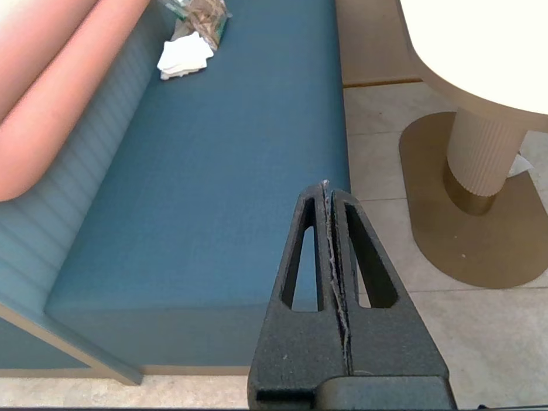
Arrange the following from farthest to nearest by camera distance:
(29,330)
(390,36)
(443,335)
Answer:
(390,36) > (443,335) > (29,330)

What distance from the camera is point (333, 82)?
3.044ft

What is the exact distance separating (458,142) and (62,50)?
3.139ft

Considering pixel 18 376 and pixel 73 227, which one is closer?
pixel 73 227

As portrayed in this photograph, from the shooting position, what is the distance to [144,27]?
103.9 centimetres

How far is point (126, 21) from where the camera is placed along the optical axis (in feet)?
2.93

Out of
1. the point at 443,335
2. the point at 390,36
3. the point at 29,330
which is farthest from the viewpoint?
the point at 390,36

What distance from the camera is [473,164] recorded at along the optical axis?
39.17 inches

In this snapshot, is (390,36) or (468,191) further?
(390,36)

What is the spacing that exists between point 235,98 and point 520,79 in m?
0.70

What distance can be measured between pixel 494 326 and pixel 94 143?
1.08m

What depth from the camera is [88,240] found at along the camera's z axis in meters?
0.74

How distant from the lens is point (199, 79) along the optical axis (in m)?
1.02

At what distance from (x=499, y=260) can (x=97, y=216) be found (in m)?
1.07

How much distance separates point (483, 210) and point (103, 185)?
1059 millimetres

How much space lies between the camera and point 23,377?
3.571 ft

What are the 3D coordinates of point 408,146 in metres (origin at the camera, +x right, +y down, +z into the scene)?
(0.512, -0.225, 1.426)

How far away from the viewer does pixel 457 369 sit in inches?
36.34

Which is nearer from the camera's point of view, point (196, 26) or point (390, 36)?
point (196, 26)

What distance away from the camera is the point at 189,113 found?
0.94 m

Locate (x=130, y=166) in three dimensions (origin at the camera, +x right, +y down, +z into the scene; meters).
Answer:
(-0.316, -0.086, 0.854)

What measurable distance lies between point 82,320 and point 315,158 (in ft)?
1.74

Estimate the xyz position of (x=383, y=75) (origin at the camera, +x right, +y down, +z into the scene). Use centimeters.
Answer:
(48.5, -57.4, 167.6)
